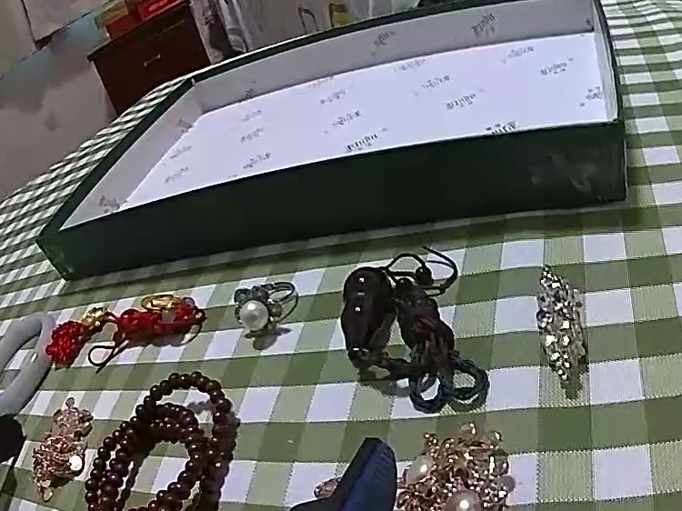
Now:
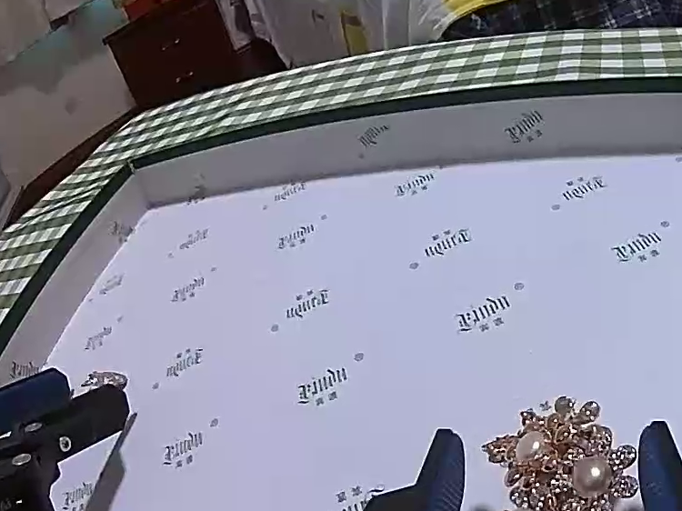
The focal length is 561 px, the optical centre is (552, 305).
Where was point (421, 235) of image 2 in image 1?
[420, 82]
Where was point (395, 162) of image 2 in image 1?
[395, 56]
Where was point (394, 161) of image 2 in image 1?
[395, 55]
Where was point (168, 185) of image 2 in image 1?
[223, 94]
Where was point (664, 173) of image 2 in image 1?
[572, 41]
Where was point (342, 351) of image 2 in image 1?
[373, 129]
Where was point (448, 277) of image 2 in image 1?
[439, 93]
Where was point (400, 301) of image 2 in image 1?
[409, 106]
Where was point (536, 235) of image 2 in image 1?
[492, 72]
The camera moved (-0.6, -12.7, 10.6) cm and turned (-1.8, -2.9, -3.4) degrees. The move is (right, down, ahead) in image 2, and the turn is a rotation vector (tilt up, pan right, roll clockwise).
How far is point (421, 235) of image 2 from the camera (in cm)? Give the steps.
In image 1: (420, 82)
Lens distortion: too large to triangulate
Depth by eye ≈ 21.8 cm
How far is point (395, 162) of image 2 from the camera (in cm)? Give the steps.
In image 1: (395, 56)
Lens distortion: too large to triangulate
Depth by eye ≈ 25.4 cm
